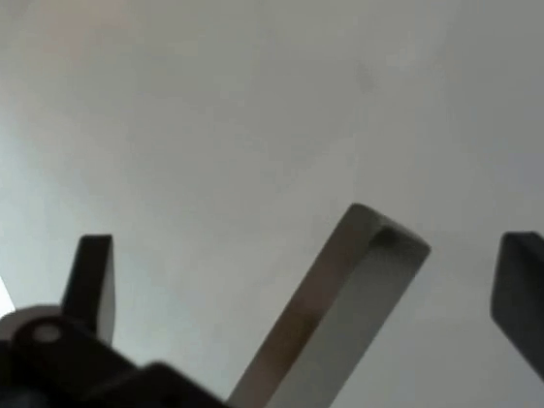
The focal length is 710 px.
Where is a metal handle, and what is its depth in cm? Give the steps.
Location: (336, 311)
Endpoints: (291, 299), (367, 348)
Size in pixels = √((367 − 291)² + (348 − 299)²) = 90 px
Real size ≈ 2.3 cm
Distance = focal length × real size ÷ size in pixels = 710 × 2.3 ÷ 90 = 18.1 cm
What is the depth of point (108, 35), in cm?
43.9
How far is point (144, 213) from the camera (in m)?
0.348
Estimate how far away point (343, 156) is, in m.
0.270
